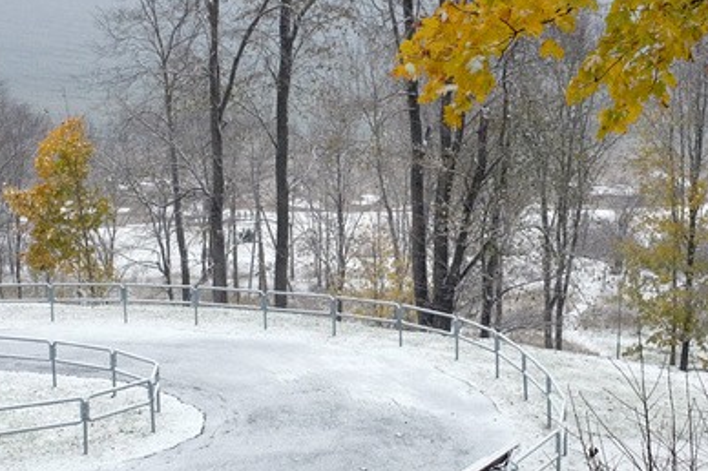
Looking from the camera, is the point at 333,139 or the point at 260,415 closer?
the point at 260,415

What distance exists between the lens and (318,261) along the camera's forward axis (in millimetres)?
48107

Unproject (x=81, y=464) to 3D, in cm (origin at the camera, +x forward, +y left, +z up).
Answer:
(1361, 383, -322)

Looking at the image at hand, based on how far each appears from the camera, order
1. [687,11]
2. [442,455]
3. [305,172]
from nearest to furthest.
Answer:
[687,11], [442,455], [305,172]

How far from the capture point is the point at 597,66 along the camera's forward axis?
4.83 metres

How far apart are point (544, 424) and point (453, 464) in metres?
2.25

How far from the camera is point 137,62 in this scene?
3307 cm

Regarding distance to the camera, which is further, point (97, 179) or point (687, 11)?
point (97, 179)

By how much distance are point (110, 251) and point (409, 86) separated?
79.7 feet

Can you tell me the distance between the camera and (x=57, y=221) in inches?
1469

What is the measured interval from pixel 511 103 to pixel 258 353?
1107 centimetres

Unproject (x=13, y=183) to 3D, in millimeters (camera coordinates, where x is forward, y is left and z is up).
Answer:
(48707, 16532, 2442)

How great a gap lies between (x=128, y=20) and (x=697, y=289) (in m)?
21.0

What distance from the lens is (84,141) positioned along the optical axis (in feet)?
125

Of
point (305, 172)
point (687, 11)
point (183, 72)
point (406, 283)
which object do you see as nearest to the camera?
point (687, 11)

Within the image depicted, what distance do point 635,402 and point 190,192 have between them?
17117mm

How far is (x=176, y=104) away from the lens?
3349 centimetres

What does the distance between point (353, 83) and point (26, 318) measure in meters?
20.4

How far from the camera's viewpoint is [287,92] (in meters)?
27.3

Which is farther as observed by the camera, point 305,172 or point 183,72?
point 305,172

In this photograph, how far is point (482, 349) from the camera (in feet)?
64.7

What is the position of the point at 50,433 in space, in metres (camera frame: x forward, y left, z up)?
(15.05, 4.69, -3.07)

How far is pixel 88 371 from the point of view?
18.9 m
